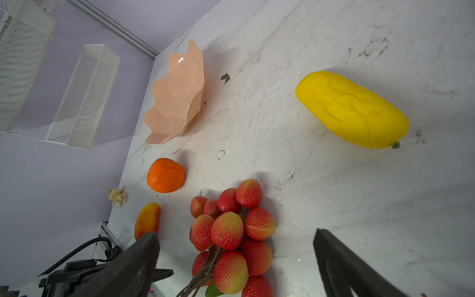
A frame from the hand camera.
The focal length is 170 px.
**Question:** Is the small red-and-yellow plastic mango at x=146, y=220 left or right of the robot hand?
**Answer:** left

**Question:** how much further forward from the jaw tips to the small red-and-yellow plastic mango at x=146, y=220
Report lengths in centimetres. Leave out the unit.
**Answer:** 20.2

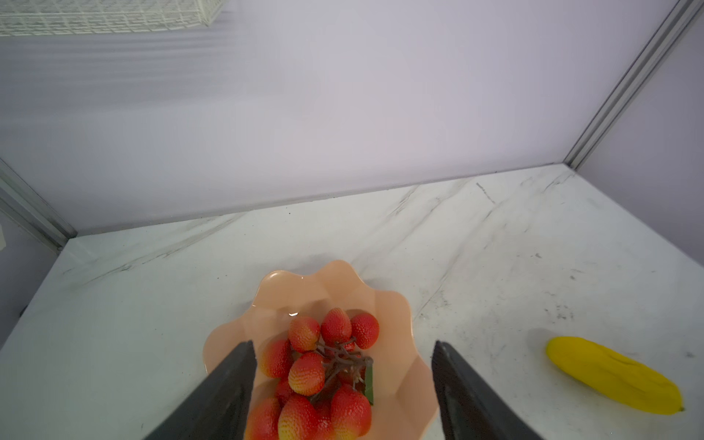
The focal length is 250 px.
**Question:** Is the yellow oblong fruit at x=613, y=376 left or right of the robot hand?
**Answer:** right

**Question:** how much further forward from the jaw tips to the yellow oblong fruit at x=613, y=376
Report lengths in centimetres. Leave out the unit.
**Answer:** 11.5

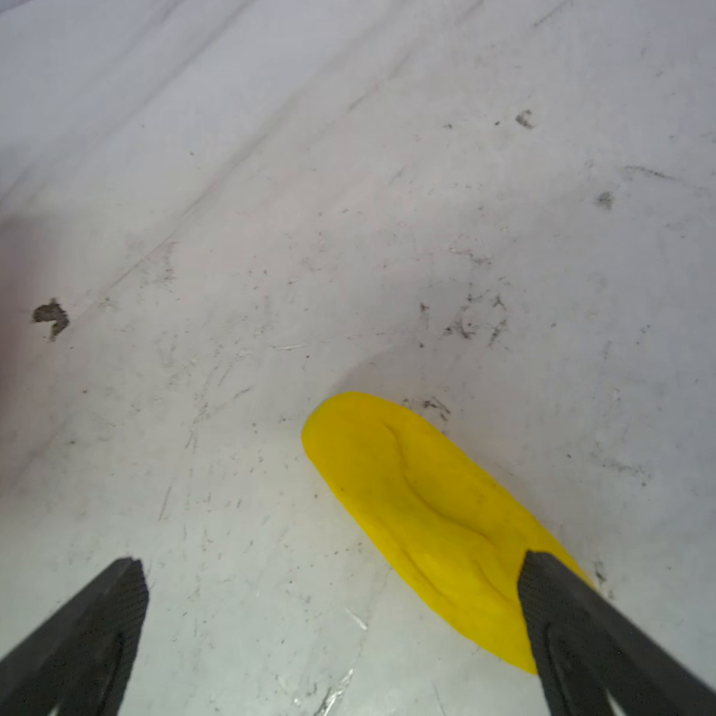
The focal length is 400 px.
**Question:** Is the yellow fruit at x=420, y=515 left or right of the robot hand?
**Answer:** right

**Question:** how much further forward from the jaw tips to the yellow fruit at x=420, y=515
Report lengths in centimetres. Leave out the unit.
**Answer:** 3.8

